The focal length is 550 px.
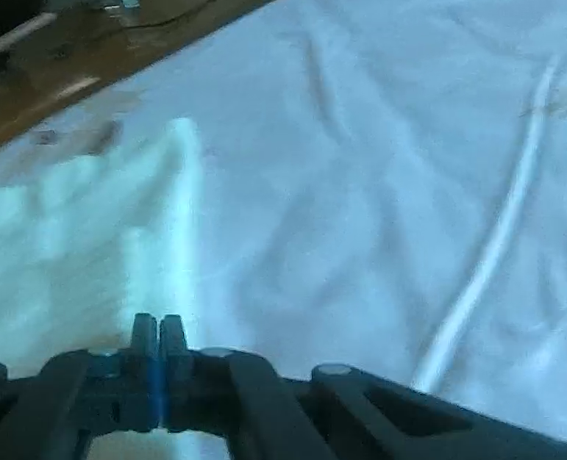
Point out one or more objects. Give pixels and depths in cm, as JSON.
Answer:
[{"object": "garment", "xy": [24, 280], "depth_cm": 23.8}]

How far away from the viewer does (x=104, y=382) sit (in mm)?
95

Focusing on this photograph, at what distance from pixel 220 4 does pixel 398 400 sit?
66.2 centimetres

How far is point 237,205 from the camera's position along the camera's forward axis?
231 mm

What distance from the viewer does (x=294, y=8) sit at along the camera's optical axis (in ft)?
1.15

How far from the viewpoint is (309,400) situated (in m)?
0.09

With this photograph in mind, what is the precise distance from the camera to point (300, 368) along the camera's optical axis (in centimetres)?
16.8

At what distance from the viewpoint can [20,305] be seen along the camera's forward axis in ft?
0.74

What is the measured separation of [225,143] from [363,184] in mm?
82

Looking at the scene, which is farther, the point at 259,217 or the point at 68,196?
the point at 68,196

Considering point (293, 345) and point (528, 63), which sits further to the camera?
point (528, 63)

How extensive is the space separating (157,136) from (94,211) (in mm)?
55

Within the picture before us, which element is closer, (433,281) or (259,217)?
(433,281)

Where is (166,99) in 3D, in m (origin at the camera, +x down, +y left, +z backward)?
(-0.080, 0.070, -0.322)

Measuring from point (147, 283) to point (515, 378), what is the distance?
0.14 meters

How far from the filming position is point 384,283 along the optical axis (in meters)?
0.18

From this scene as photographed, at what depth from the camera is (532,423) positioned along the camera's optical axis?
131 mm

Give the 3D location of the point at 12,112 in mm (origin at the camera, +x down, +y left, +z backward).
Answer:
(-162, 365, -670)
